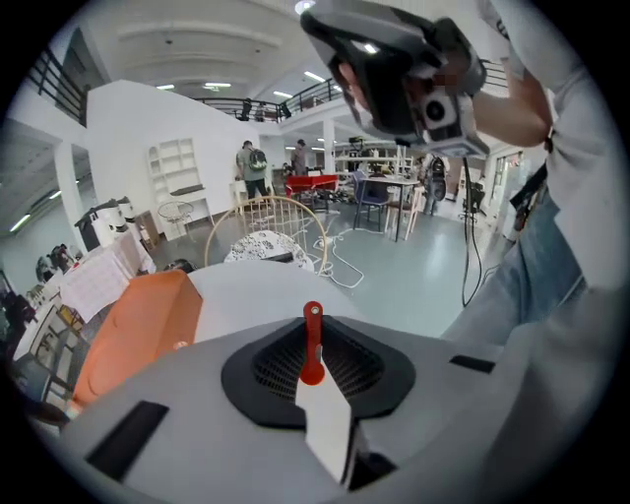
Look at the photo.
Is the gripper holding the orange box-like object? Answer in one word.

No

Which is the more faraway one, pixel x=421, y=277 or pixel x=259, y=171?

pixel x=259, y=171

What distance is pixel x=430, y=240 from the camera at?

Estimated at 5.7 ft.

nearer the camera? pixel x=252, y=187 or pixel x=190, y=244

Pixel x=190, y=244.

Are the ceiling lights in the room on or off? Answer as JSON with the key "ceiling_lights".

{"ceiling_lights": "on"}

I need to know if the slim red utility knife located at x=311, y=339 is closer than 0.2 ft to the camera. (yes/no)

no

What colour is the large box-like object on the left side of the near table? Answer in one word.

Orange

